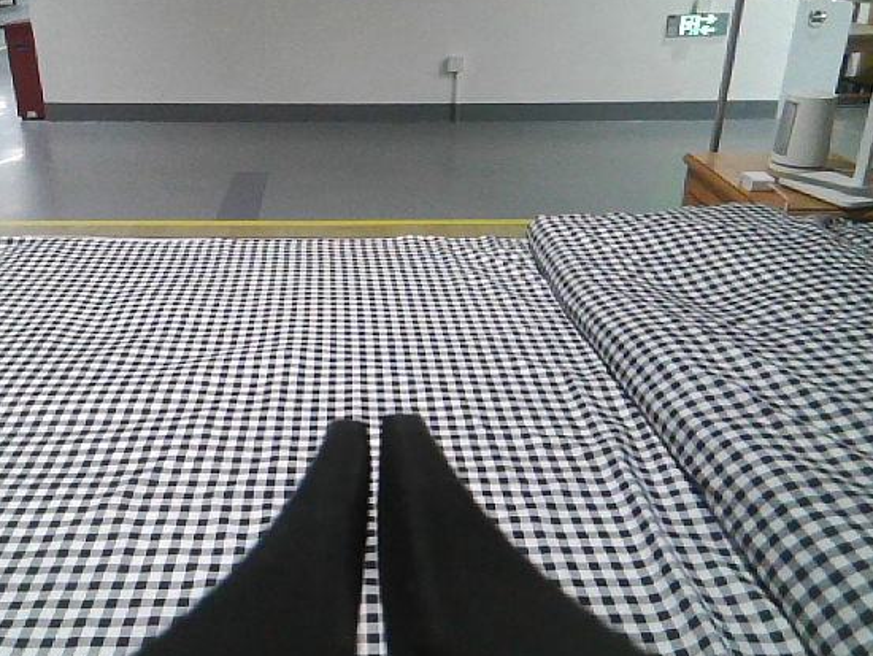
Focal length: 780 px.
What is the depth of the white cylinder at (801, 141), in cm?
180.9
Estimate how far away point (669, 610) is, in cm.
68.1
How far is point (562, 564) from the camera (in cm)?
73.5
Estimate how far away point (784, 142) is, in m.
1.915
